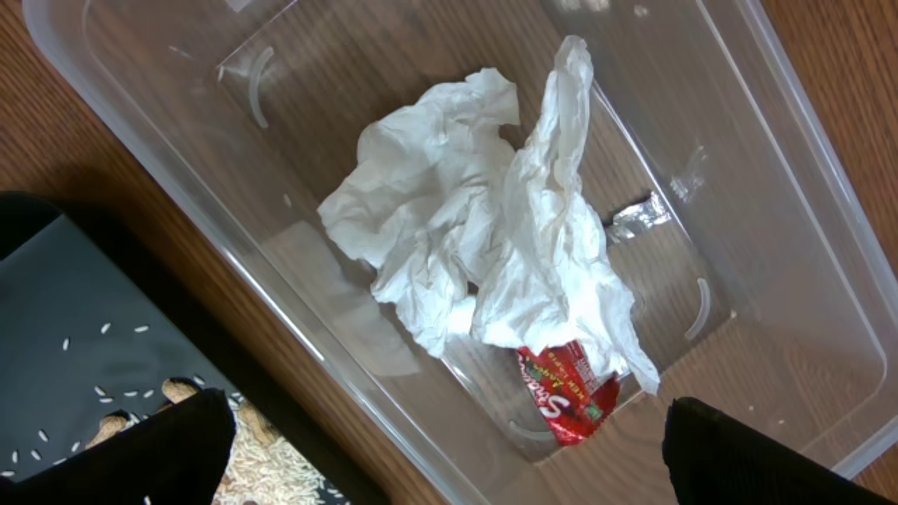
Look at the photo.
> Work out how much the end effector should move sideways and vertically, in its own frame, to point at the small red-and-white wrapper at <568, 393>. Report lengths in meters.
Right: 0.058 meters / down: 0.086 meters.
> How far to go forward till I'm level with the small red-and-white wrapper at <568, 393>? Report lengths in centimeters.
~9.8 centimeters.
